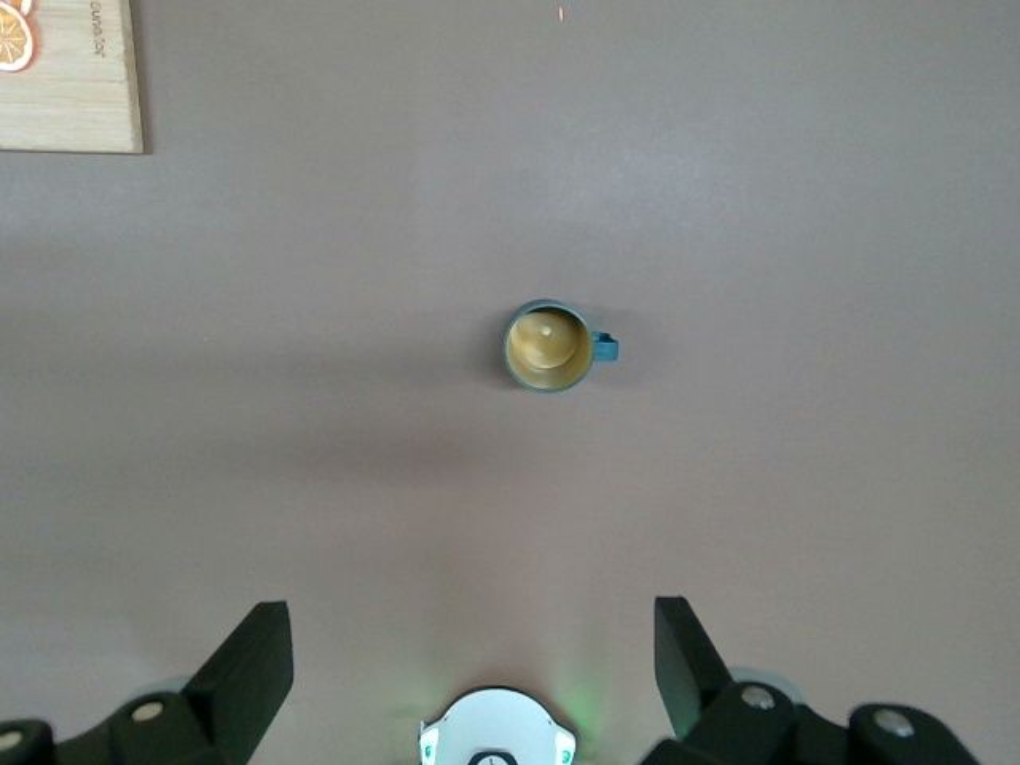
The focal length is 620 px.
Can you tell me if the board at 72,99 is right or left of the cup in this shot?
left
For moving the cup to the board at 72,99, state the direction in the image: up or down.
up
Is the width of the cup over 7 centimeters? Write 1 for yes and 0 for no.
1
